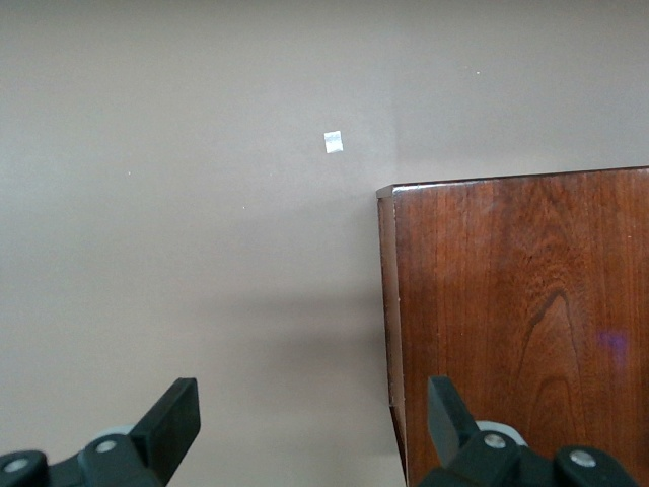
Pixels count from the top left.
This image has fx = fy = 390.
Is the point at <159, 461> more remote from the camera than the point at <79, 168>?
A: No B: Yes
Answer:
A
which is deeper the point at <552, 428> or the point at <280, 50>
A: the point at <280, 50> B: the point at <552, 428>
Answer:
A
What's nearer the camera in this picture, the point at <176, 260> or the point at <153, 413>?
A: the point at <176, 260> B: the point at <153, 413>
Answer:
B
